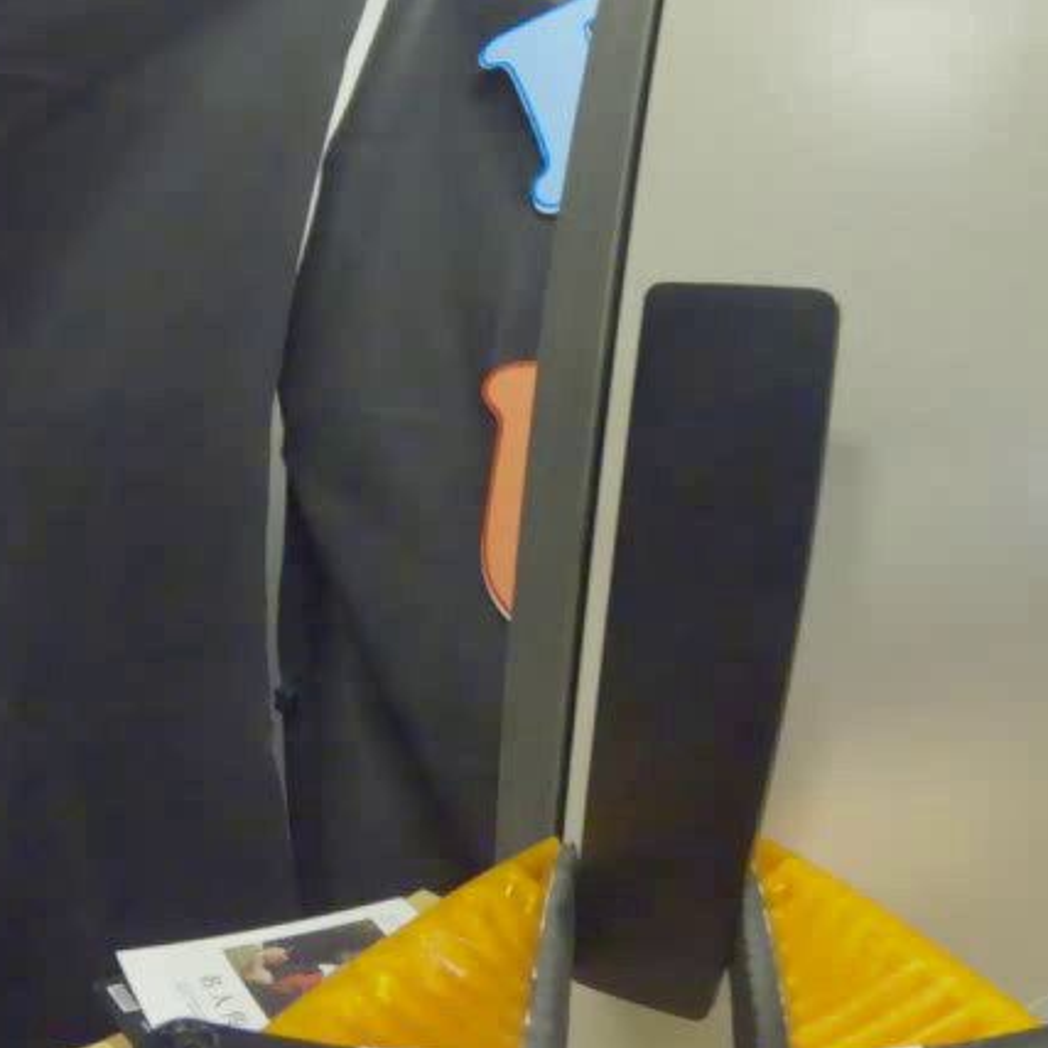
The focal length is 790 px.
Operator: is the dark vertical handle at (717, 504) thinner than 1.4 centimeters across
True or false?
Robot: false
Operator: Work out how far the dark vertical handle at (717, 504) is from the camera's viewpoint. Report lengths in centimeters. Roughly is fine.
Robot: about 12 centimeters
